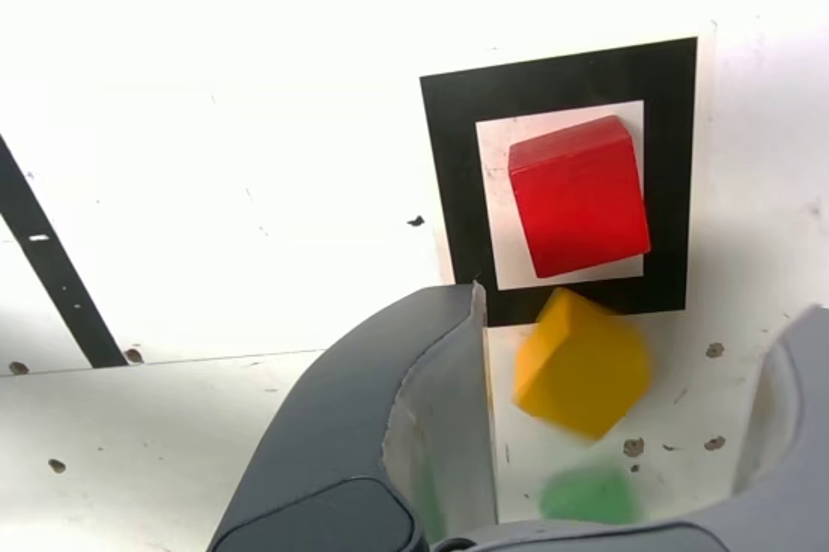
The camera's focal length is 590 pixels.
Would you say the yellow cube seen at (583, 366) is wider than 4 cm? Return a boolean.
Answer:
true
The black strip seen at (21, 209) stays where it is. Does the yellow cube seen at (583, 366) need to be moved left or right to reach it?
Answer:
left
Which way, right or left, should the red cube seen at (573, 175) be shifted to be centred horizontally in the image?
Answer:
left
